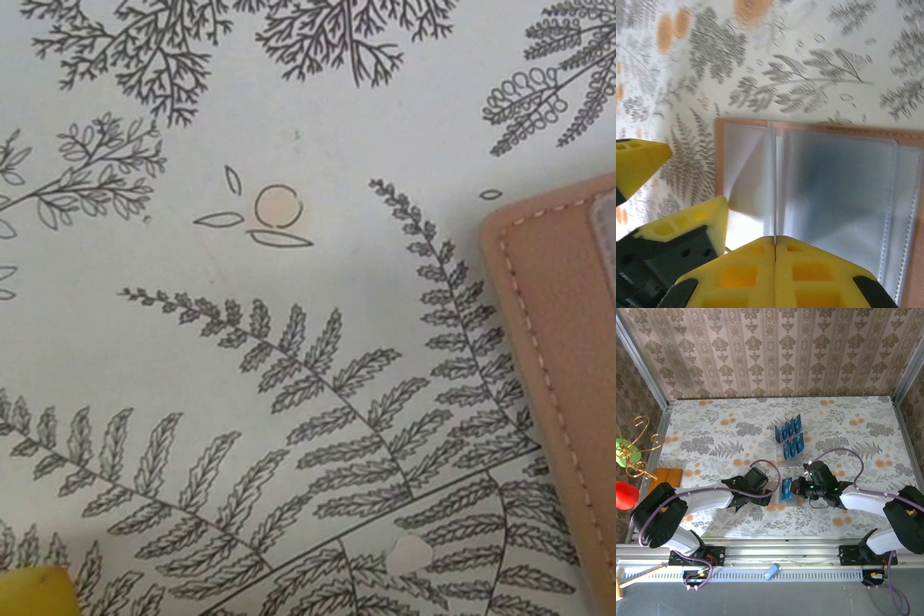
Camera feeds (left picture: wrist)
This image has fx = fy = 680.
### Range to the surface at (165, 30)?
Approximately 4.6 inches.

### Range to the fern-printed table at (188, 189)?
Approximately 4.5 inches.

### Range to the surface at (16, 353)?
Approximately 4.6 inches.

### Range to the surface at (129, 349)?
Approximately 4.4 inches.

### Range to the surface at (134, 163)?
Approximately 4.5 inches.

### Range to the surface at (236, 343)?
Approximately 4.3 inches.

